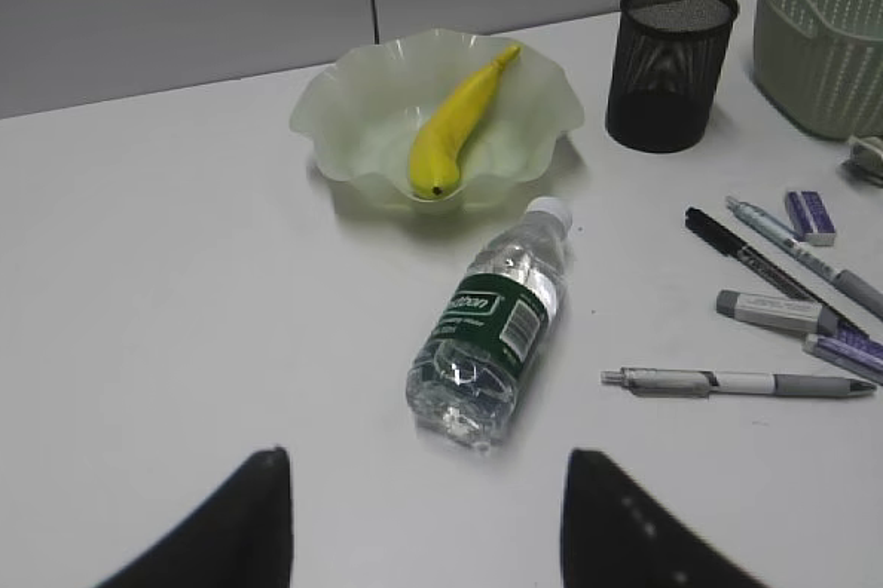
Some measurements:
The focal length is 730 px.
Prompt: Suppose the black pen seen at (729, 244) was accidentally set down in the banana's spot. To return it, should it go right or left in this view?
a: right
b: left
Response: a

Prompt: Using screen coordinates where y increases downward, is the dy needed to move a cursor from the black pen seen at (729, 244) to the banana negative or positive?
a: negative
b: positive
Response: a

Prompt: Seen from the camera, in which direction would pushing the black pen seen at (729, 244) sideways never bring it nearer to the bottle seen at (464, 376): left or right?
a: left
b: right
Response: b

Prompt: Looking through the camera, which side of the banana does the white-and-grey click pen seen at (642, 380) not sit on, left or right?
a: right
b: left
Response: b

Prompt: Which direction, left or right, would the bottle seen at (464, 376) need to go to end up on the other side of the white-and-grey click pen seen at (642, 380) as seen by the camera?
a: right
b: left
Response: a

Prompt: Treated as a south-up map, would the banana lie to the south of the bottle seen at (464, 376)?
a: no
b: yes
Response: b

